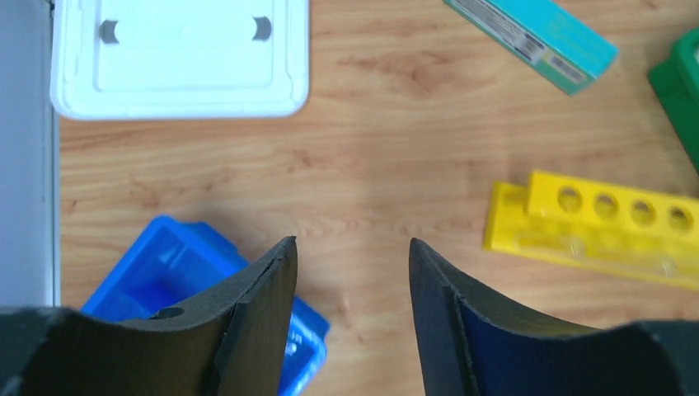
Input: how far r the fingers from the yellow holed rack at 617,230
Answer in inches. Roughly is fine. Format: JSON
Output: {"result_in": 11}
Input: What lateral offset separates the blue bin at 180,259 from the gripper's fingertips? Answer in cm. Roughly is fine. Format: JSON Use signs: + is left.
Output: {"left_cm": 20}
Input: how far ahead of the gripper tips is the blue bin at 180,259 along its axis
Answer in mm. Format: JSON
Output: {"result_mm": 119}
